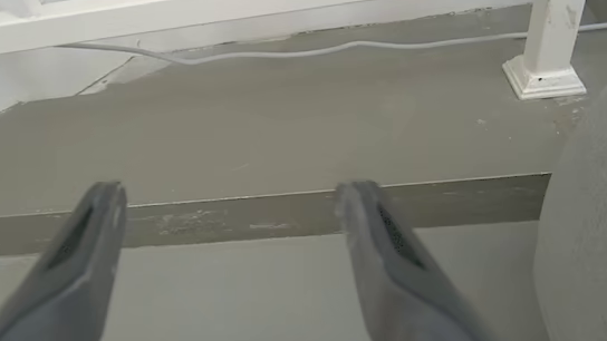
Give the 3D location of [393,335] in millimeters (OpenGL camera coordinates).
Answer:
(13, -25, -85)

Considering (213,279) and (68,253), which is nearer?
(68,253)

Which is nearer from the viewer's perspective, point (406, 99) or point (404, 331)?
point (404, 331)

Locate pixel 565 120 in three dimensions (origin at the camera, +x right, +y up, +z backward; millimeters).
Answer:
(283, 55, -641)

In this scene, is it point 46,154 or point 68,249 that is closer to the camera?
point 68,249

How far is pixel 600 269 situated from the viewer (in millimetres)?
348

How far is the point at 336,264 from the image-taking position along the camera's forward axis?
0.621 m

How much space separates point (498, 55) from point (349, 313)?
1.306 ft

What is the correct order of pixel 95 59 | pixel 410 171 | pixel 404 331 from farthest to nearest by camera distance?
pixel 95 59, pixel 410 171, pixel 404 331

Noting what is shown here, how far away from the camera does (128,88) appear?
802 millimetres

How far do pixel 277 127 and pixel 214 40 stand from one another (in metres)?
0.245

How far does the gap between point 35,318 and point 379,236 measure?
55 millimetres

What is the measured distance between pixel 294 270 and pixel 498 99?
31.4 cm

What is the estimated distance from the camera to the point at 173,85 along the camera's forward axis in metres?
0.794

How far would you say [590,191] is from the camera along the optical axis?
1.193ft

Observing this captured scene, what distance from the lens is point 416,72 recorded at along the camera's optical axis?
73.9cm

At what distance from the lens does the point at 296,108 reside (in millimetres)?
715

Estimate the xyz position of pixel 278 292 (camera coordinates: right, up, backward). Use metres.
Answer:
(-0.026, -0.132, -0.601)

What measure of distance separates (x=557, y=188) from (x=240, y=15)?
35.1cm

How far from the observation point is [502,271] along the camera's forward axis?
23.46 inches

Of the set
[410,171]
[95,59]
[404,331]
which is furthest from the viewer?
[95,59]

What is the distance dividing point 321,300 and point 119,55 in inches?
22.02

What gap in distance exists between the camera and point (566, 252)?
396 mm
